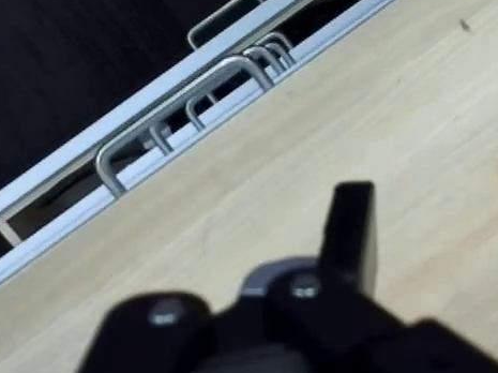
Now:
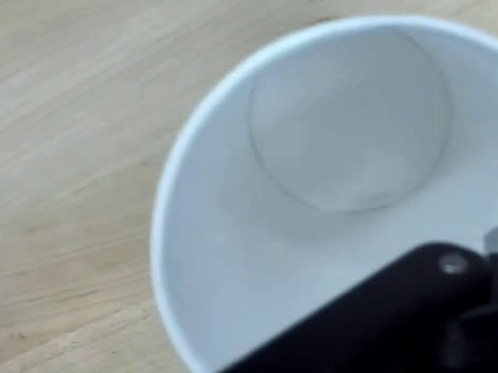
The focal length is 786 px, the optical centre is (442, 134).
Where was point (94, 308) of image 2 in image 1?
out of view
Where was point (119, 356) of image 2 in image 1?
out of view
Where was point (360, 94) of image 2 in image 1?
out of view
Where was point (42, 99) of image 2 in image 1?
out of view
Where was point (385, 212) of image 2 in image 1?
out of view
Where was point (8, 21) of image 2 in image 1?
out of view
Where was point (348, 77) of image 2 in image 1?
out of view
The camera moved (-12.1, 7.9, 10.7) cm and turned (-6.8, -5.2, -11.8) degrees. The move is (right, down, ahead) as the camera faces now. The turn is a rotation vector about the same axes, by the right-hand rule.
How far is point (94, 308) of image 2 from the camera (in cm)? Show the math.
In image 1: out of view, so can't triangulate
Depth ≈ 27.2 cm
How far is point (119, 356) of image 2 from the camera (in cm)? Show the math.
In image 1: out of view, so can't triangulate
Depth ≈ 27.8 cm
